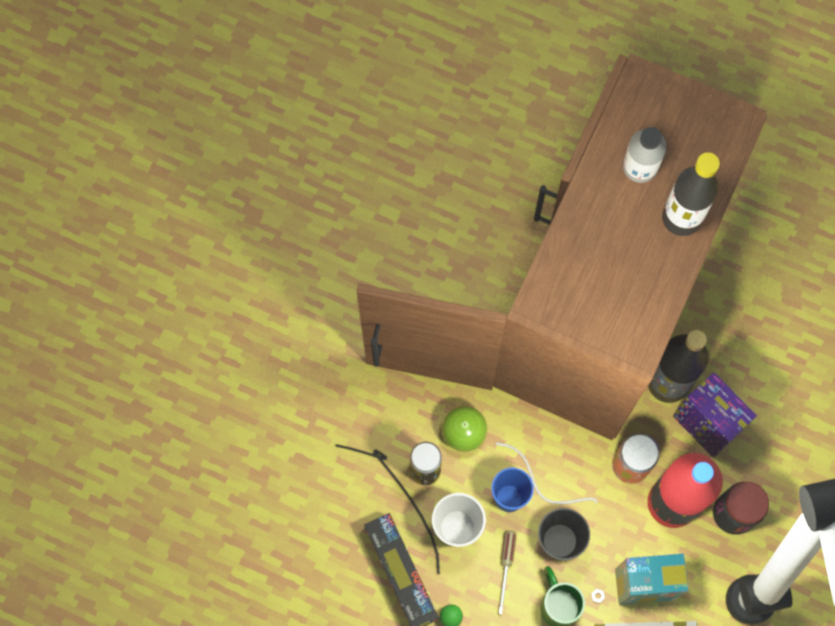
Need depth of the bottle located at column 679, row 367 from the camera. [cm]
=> 264 cm
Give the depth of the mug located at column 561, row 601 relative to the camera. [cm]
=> 275 cm
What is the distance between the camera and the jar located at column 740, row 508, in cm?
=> 267 cm
